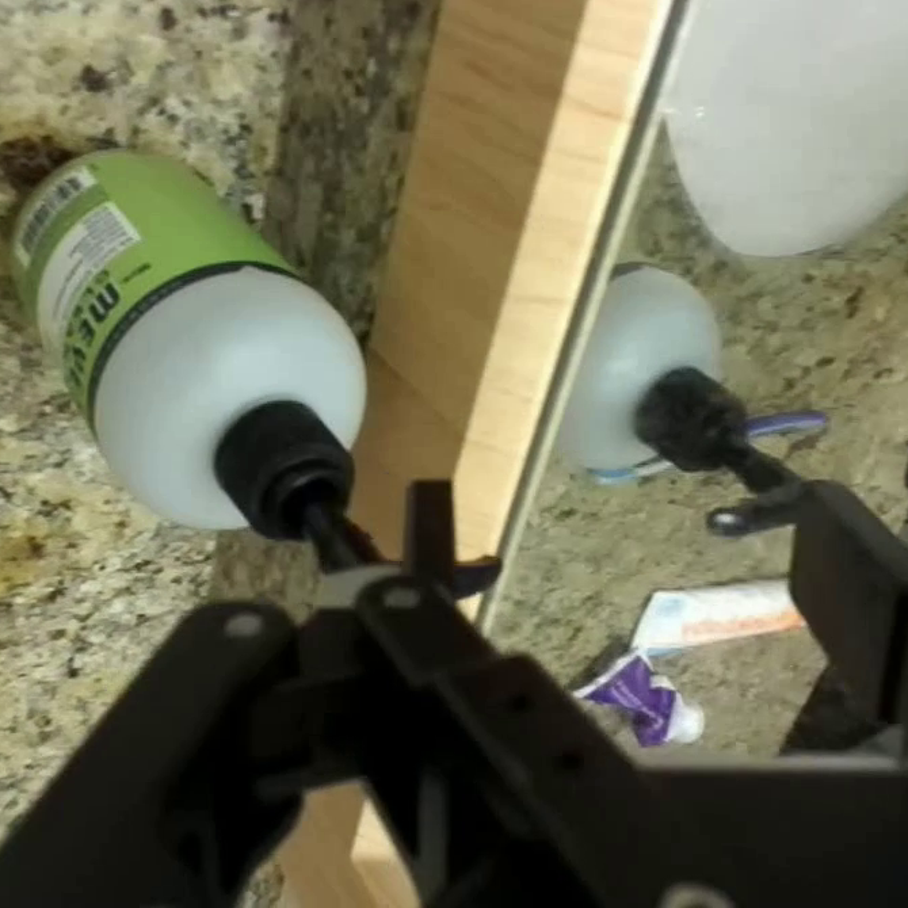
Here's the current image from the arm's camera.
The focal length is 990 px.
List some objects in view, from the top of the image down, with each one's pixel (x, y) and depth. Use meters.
- green soap bottle: [167, 320], 0.217 m
- white toothpaste tube: [671, 620], 0.633 m

